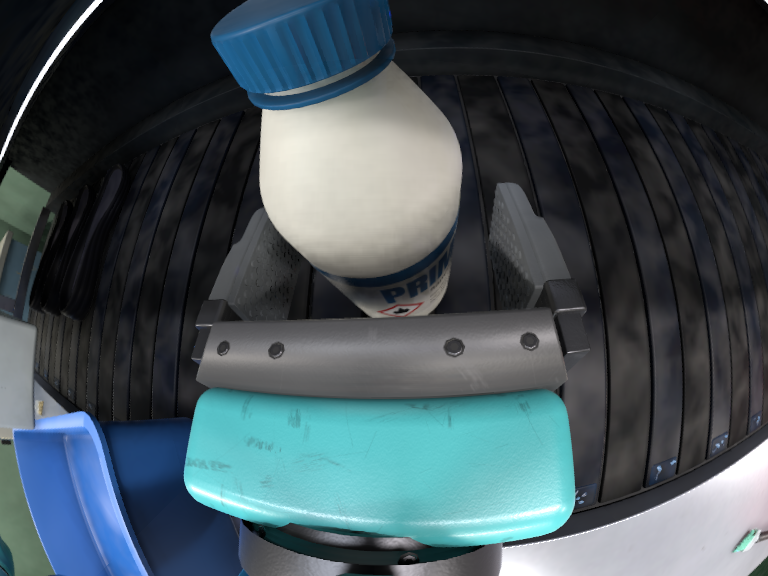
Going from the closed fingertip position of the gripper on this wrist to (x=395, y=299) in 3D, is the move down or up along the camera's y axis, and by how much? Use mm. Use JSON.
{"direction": "down", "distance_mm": 34}

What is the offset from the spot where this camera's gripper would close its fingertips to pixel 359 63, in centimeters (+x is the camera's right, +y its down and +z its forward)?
(-0.6, -1.5, -8.3)

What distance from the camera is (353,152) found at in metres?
0.062

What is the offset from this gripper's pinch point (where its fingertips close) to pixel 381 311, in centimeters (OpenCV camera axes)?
(-0.2, 4.2, 3.1)

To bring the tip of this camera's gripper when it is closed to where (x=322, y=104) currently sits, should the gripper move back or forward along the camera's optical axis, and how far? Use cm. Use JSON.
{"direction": "back", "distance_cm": 7.5}

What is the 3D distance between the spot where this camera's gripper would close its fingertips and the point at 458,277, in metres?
0.100

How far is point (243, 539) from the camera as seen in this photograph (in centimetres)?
4.2

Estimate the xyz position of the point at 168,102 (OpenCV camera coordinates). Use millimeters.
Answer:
(-366, -315, 329)

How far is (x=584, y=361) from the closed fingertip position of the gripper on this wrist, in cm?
17.6

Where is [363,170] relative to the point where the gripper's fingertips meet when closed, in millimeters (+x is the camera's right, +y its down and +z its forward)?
(-6, 1, -63)

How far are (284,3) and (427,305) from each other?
15.9 centimetres

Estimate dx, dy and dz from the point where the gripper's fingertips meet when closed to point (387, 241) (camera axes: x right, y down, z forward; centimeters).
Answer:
(0.0, 1.6, -4.8)

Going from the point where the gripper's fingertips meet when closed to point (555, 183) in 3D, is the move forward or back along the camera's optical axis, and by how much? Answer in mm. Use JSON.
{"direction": "forward", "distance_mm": 90}

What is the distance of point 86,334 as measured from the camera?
10.75 inches

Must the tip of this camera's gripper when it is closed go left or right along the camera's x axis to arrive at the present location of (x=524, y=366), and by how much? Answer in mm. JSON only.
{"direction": "right", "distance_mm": 30}

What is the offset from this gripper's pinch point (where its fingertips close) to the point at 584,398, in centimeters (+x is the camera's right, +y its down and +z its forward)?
(14.6, 11.0, 4.0)

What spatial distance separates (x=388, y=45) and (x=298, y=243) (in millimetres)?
61

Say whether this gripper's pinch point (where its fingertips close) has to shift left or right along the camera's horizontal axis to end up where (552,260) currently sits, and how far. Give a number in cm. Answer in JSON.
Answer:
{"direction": "right", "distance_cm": 5.1}

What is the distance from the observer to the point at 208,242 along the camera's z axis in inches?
10.32

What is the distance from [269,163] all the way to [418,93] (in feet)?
0.146
